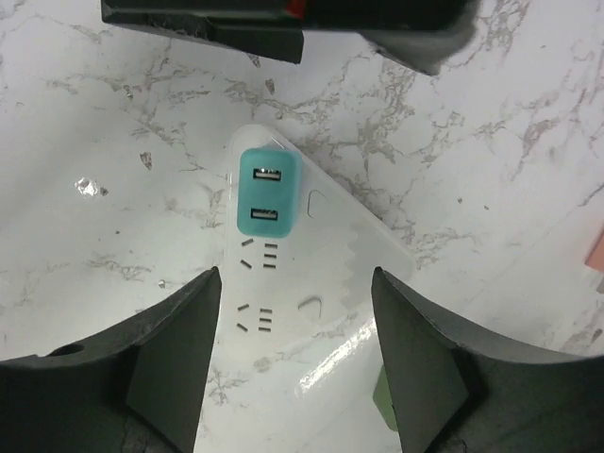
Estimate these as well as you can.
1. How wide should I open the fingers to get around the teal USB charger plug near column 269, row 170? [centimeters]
2.7 cm
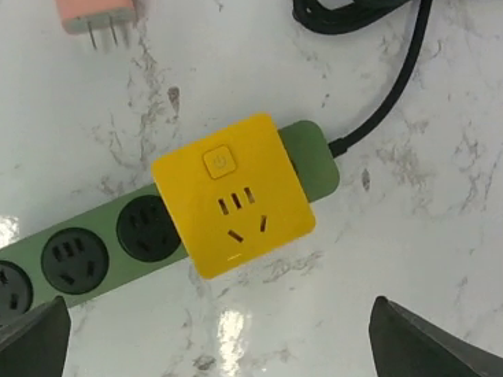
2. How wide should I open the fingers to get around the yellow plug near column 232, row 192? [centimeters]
5.8 cm
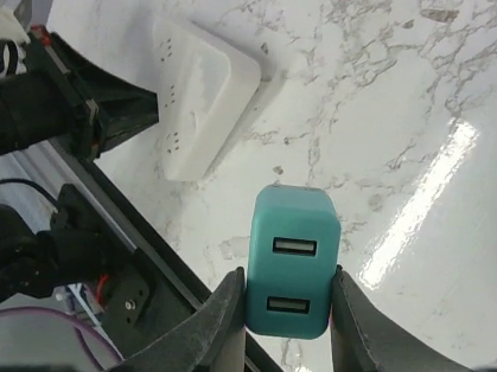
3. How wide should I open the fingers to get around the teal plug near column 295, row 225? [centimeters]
2.5 cm
